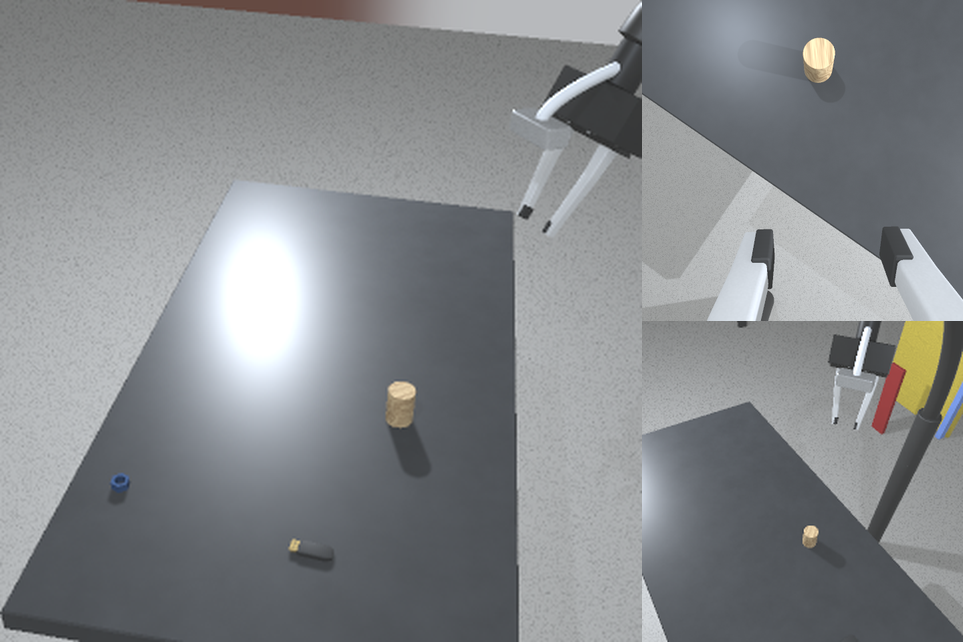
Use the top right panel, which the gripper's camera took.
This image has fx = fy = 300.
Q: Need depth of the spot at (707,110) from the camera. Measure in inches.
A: It's 14.8 inches away.
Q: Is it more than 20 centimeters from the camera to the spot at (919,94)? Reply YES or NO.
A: YES
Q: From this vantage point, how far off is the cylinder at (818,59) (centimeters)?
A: I'd say 32.3 centimeters.
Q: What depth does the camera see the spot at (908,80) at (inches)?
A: I'd say 14.4 inches.
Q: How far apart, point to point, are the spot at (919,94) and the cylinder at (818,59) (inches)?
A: It's about 5.3 inches.
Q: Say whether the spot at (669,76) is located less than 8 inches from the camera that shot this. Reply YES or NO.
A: NO
